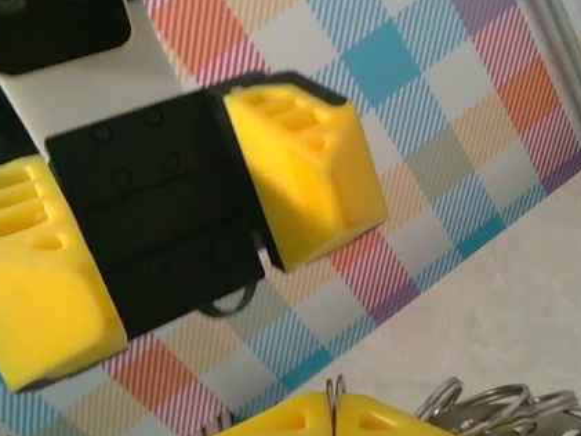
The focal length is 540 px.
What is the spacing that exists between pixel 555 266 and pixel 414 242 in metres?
0.22

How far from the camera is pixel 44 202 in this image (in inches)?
4.94

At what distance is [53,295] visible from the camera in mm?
102

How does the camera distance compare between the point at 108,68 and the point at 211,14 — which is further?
the point at 211,14

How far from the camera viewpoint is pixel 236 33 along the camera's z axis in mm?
689

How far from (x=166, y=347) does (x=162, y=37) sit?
42.1cm

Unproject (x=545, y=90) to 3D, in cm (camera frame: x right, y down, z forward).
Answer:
(39.0, -19.5, 80.3)

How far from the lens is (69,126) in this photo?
0.569 feet

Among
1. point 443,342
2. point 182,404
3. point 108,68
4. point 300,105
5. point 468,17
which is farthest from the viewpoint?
point 182,404

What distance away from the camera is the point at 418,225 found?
82.0 centimetres

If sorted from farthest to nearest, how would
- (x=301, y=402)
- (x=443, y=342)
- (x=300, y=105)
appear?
(x=443, y=342) → (x=300, y=105) → (x=301, y=402)

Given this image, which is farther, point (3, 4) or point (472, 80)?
point (472, 80)

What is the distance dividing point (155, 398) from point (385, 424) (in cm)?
79.2

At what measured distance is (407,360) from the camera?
2.256ft

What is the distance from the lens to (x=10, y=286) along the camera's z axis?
0.10 meters

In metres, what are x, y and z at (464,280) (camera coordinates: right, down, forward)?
(0.244, 0.088, 0.745)

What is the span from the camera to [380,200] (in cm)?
13.6

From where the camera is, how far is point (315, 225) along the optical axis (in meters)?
0.13

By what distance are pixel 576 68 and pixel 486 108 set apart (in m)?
0.15

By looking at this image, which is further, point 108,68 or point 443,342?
point 443,342

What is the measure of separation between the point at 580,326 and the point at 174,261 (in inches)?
21.03

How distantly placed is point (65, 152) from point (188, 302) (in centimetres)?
6.0

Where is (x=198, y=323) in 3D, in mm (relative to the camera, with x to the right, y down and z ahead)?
(-131, 151, 786)
